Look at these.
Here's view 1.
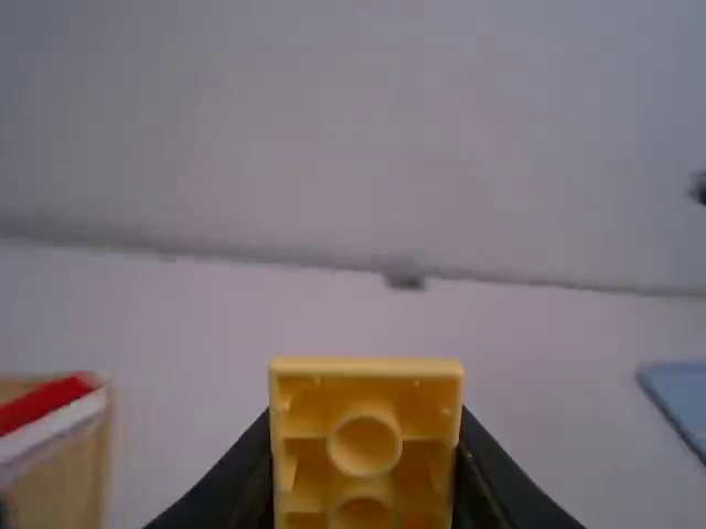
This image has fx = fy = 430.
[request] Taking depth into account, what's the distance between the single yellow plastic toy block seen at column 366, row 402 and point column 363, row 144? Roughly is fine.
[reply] 45cm
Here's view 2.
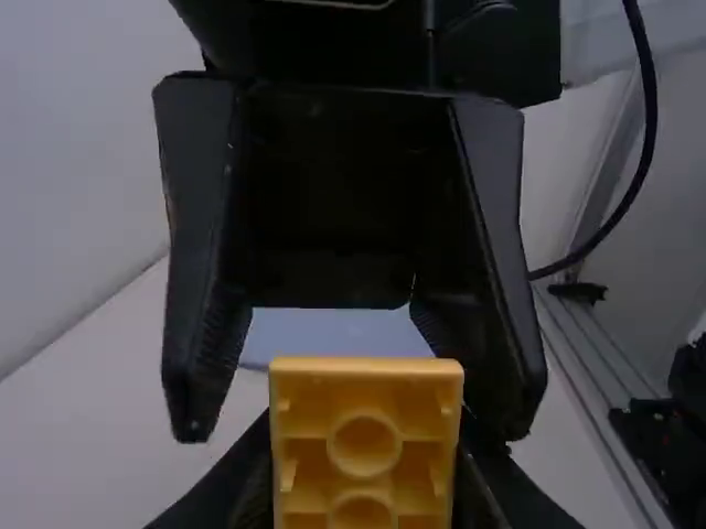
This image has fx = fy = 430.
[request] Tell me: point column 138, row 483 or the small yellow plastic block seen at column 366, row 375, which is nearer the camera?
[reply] the small yellow plastic block seen at column 366, row 375
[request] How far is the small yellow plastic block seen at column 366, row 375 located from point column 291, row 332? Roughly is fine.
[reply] 57cm
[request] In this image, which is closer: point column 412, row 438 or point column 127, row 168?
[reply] point column 412, row 438
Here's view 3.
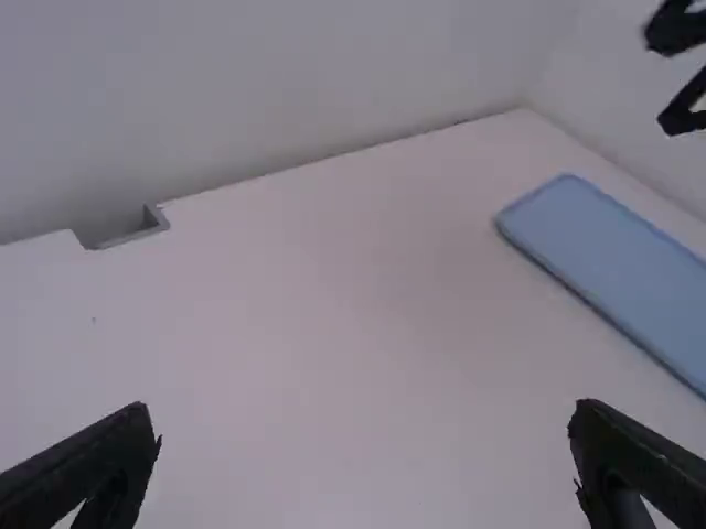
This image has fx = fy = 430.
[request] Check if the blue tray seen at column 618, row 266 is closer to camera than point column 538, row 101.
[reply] yep
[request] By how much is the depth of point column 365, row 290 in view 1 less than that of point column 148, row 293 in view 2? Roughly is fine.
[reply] 10cm
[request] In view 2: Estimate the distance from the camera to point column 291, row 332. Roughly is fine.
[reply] 63cm
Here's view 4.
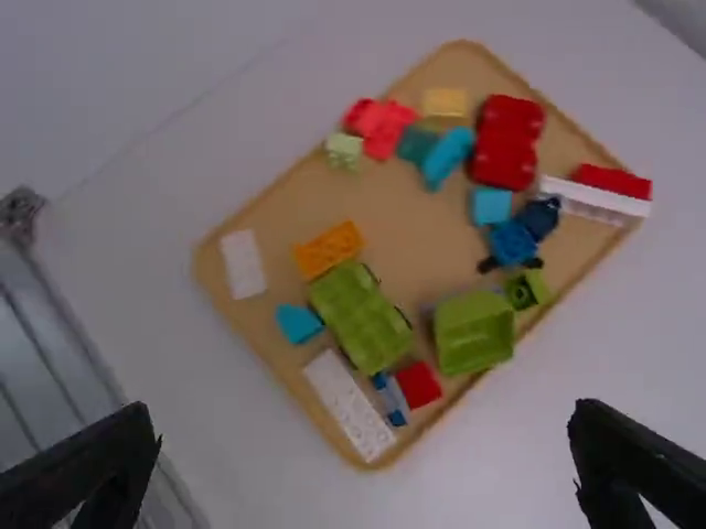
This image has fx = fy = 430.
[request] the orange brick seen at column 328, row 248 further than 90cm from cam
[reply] nope
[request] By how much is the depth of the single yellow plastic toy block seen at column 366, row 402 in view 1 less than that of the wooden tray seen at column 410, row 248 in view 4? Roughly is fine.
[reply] 34cm
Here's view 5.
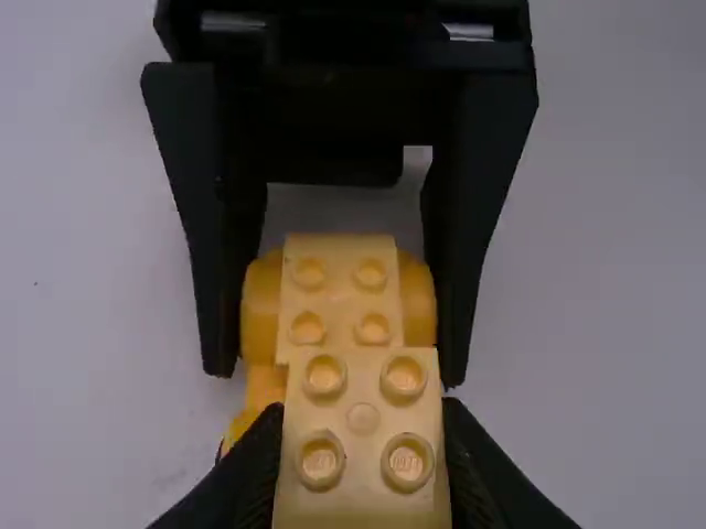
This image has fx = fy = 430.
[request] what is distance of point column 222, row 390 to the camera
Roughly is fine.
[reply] 14cm
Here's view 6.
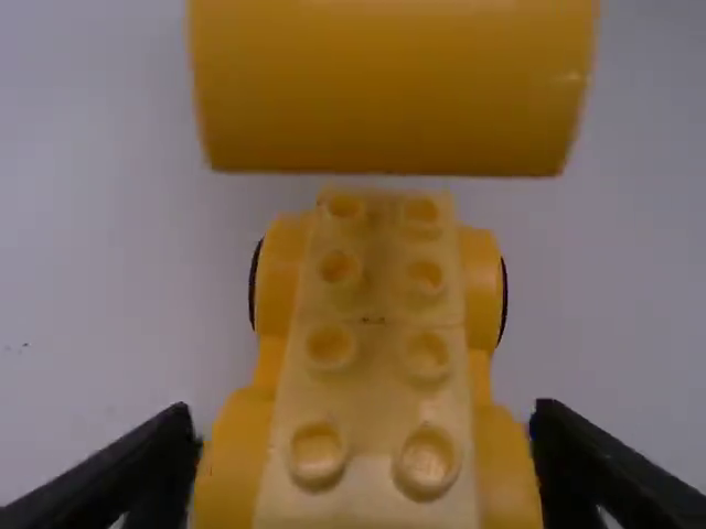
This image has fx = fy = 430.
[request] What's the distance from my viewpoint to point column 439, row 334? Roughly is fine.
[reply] 8cm
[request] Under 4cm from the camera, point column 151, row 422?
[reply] nope
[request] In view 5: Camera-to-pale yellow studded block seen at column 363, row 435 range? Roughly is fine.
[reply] 8cm
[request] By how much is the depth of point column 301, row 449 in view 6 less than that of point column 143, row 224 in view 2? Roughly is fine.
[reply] 65cm
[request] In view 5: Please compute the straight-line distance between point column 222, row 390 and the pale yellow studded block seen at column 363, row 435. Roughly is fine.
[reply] 7cm
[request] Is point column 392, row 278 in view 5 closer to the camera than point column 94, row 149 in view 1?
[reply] yep
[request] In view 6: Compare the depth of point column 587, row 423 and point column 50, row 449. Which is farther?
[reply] point column 50, row 449
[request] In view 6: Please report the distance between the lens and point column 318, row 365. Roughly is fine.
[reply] 7cm
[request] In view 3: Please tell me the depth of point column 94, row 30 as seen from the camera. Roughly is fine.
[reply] 28cm
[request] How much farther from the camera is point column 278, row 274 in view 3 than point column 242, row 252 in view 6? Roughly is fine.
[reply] 22cm
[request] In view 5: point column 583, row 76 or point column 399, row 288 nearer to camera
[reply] point column 399, row 288
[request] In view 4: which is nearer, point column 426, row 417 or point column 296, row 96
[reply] point column 426, row 417
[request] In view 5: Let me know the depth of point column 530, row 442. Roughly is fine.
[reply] 13cm
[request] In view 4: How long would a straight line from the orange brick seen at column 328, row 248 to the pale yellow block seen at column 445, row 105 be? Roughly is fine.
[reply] 19cm
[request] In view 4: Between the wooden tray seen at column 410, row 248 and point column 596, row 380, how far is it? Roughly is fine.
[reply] 20cm
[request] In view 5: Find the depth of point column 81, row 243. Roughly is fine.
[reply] 16cm
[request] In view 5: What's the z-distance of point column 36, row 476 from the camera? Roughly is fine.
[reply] 12cm
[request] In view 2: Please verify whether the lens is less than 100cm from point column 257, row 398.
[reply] yep
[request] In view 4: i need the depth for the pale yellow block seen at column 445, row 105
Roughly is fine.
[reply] 43cm
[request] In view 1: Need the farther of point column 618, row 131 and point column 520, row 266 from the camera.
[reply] point column 520, row 266
